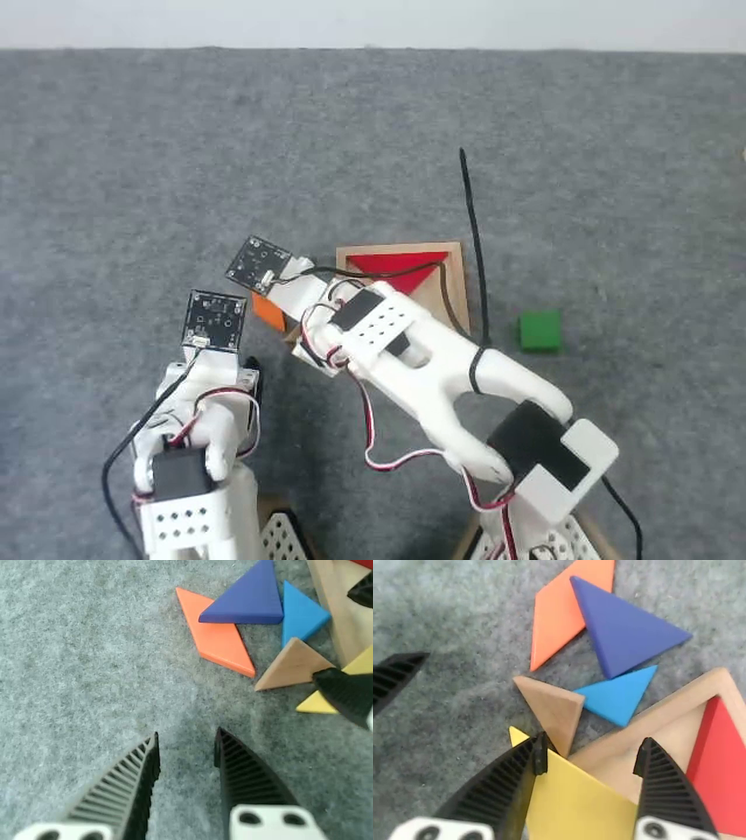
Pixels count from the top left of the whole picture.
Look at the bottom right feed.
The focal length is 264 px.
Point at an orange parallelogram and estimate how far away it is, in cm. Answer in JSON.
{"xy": [563, 615], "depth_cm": 13.2}
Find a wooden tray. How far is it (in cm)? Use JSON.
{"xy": [665, 721], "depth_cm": 13.8}
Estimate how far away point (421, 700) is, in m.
0.131
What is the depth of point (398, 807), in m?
0.134
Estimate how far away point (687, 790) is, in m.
0.088
